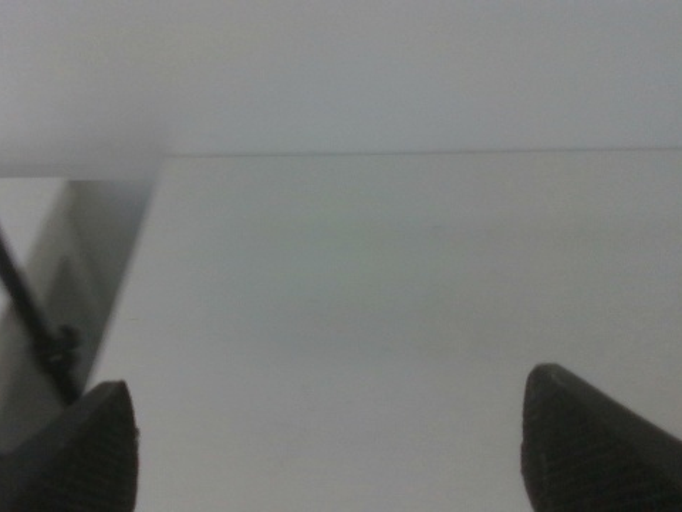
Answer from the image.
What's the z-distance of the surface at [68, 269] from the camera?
0.708 meters

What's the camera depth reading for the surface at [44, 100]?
0.662 meters

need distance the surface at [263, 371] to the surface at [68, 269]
0.317 meters

